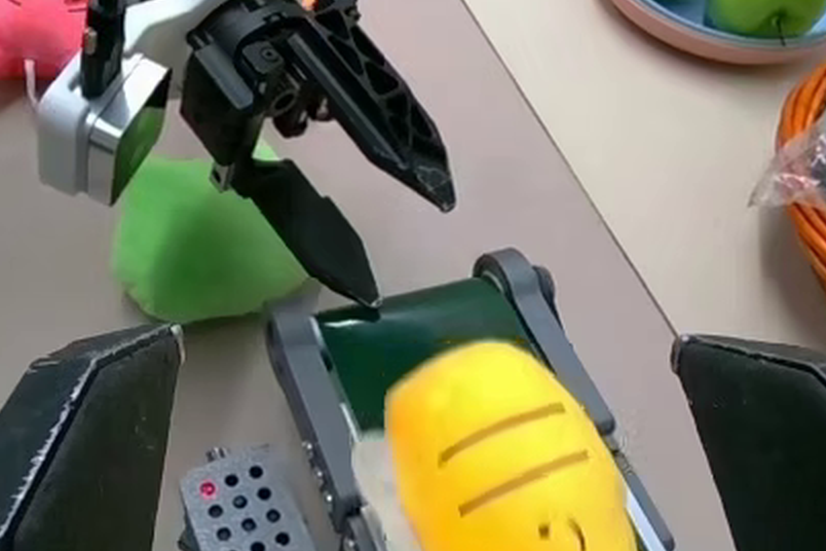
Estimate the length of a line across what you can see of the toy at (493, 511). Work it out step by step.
Actual size ≈ 6.9 cm
Edges: (417, 542), (616, 462)
Size in pixels = √((616 - 417)² + (542 - 462)²) = 214 px
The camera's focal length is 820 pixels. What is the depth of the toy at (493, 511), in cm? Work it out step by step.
Depth = focal length · actual size / size in pixels = 820 · 6.9 / 214 = 26.4 cm
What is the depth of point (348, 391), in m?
0.297
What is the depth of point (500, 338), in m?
0.319
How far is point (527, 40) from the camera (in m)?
0.545
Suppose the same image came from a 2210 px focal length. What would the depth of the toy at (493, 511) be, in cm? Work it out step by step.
Depth = focal length · actual size / size in pixels = 2210 · 6.9 / 214 = 71.3 cm
